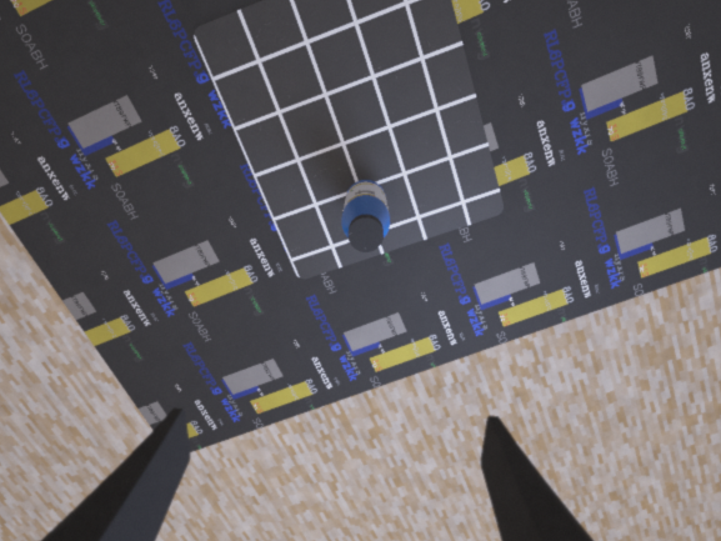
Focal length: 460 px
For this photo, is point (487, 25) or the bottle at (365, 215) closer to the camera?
the bottle at (365, 215)
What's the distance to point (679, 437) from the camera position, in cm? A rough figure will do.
around 162 centimeters
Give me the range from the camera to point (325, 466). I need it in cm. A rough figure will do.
around 168 centimeters
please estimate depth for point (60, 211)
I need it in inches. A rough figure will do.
around 20 inches
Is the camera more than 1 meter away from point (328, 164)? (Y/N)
N
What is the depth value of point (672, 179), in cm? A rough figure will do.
around 50 centimeters
